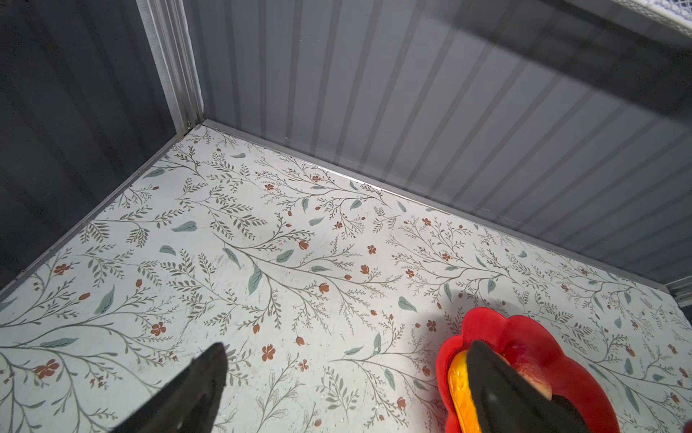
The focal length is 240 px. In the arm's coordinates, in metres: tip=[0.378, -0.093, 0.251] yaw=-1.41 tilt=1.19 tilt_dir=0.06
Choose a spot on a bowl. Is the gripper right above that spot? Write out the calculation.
Bowl: pixel (487, 322)
Spot straight below the gripper: (291, 410)
Error right in the image ≈ 0.260 m
Error up in the image ≈ 0.094 m
Image right, in the arm's axes = (cos(yaw), sin(yaw)) = (cos(-1.41), sin(-1.41)) = (0.160, -0.987)
Image up, in the arm's axes = (-sin(yaw), cos(yaw)) = (0.987, 0.160)
Move = error right × image right + error up × image up = 0.260 × (0.160, -0.987) + 0.094 × (0.987, 0.160) = (0.134, -0.242) m
Goal = tip + move = (0.378, -0.093) + (0.134, -0.242) = (0.512, -0.335) m
Length of the move = √(0.134² + (-0.242)²) = 0.277 m
Lined up (within 0.02 m)? 0.277 ≥ 0.02, so no
